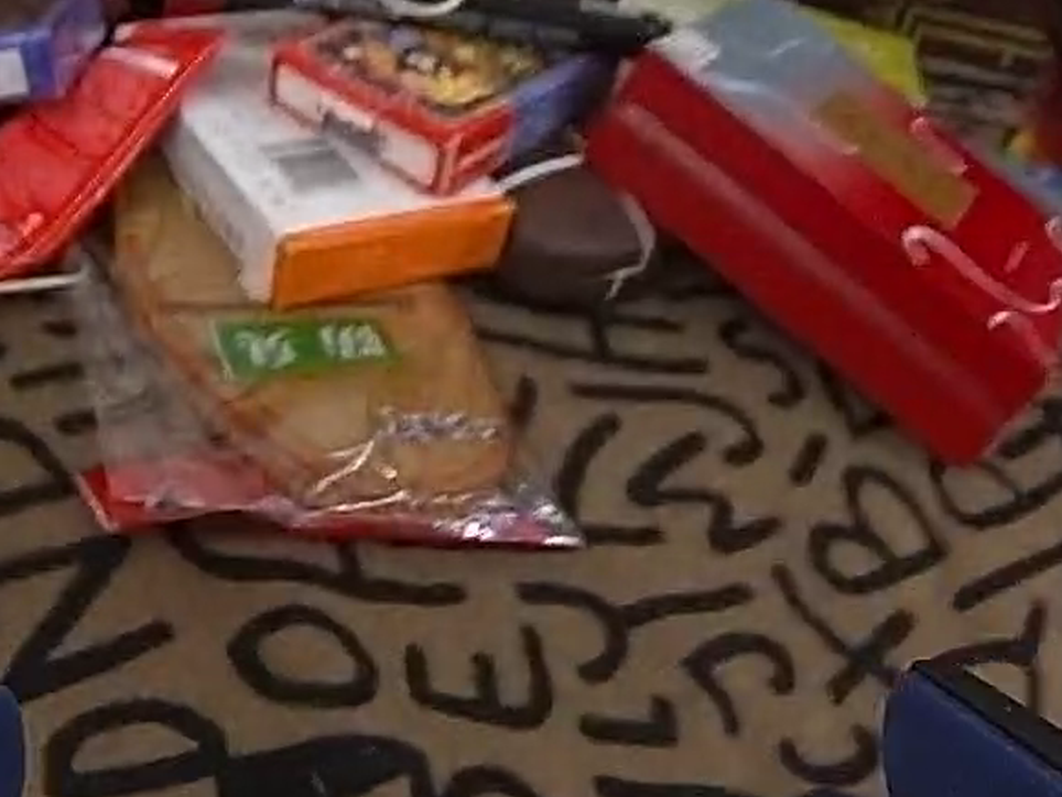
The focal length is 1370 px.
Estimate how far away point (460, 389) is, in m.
0.320
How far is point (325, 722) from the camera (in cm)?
25.6
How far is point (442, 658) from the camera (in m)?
0.275
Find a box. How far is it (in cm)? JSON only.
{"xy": [885, 246], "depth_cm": 34.0}
